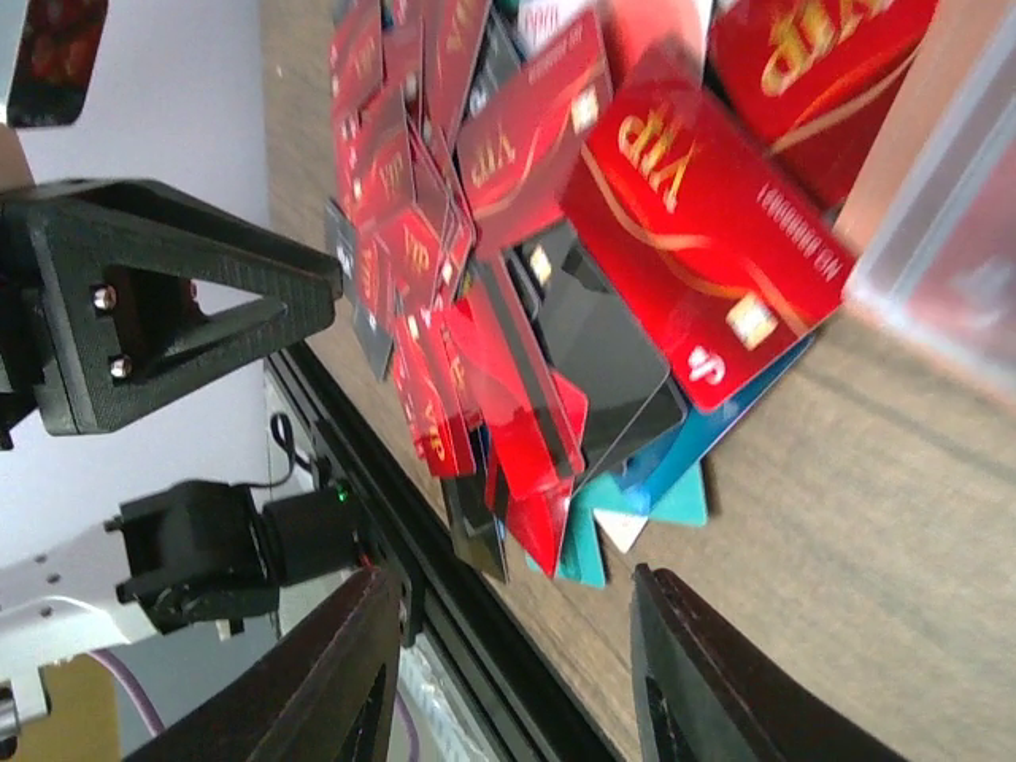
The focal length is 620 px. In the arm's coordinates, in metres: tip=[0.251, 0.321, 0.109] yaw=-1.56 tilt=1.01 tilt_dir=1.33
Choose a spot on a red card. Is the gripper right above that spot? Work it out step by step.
Red card: pixel (724, 292)
Spot straight below the gripper: (853, 477)
Error right in the image ≈ -0.033 m
Error up in the image ≈ 0.041 m
Image right, in the arm's axes = (cos(yaw), sin(yaw)) = (cos(-1.56), sin(-1.56)) = (0.011, -1.000)
Image up, in the arm's axes = (-sin(yaw), cos(yaw)) = (1.000, 0.011)
Move = error right × image right + error up × image up = -0.033 × (0.011, -1.000) + 0.041 × (1.000, 0.011) = (0.041, 0.033) m
New position = tip + move = (0.251, 0.321) + (0.041, 0.033) = (0.292, 0.354) m
Length of the move = √(0.041² + 0.033²) = 0.053 m
Lined up (within 0.02 m)? 0.053 ≥ 0.02, so no
